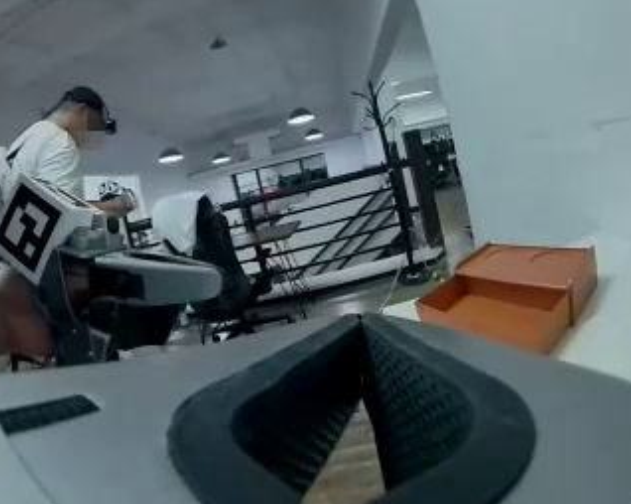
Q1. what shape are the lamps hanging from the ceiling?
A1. dome shaped

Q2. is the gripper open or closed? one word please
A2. closed

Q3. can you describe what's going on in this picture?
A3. it's an indoor space with hanging lamps, black railings and a coat rack, seen from behind a dark gripper. a person in a white shirt and dark cap stands on the left near a device with a black and white marker on it. an open orange-brown box sits on a white surface on the right.

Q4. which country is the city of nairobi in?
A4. kenya

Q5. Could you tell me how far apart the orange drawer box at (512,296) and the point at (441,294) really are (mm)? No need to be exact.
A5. 139

